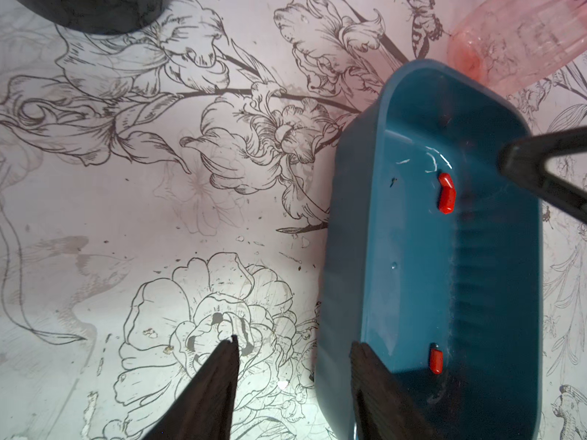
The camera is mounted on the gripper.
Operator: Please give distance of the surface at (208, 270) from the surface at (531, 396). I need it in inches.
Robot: ~9.5 inches
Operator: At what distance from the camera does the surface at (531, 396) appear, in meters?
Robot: ~0.177 meters
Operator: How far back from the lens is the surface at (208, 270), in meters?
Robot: ~0.154 meters
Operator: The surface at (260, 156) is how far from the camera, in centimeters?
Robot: ~16.9 centimeters
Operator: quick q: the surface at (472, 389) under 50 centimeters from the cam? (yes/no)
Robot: Yes
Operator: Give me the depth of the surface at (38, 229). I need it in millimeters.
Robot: ~123 millimeters
